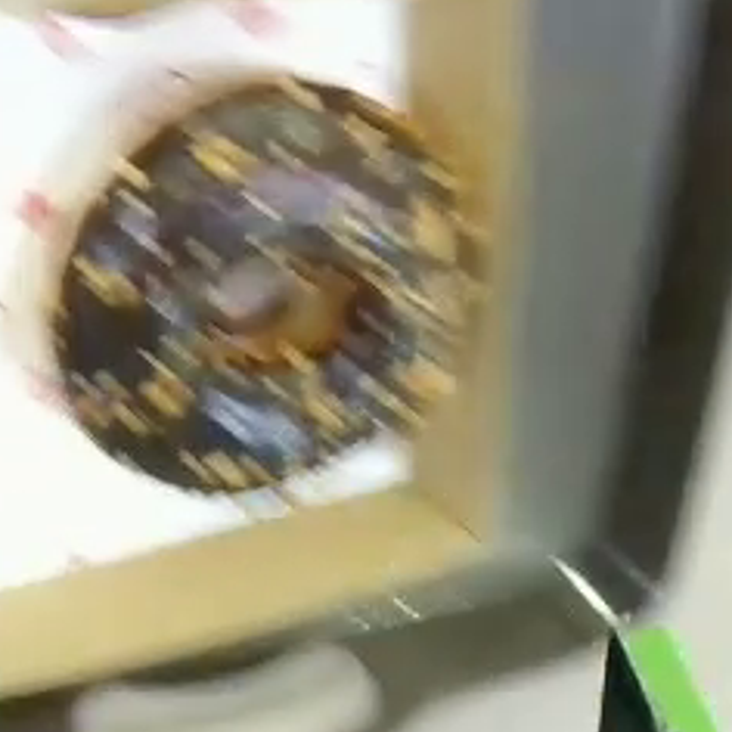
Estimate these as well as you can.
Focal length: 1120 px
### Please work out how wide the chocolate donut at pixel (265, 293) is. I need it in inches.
3.5 inches

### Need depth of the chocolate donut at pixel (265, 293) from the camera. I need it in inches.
9.0 inches

